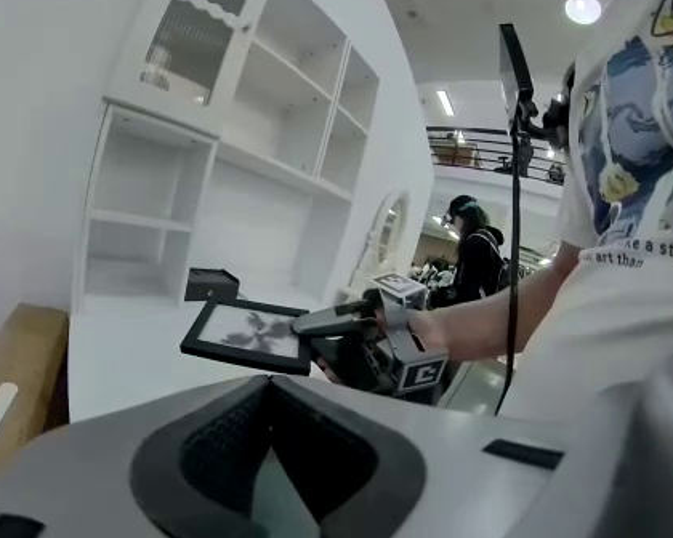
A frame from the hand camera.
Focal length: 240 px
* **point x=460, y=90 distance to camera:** 137 inches
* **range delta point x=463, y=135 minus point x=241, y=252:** 128 inches
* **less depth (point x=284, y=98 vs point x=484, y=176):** point x=284, y=98
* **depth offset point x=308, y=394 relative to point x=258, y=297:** -35 inches
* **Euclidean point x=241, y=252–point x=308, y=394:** 38 inches
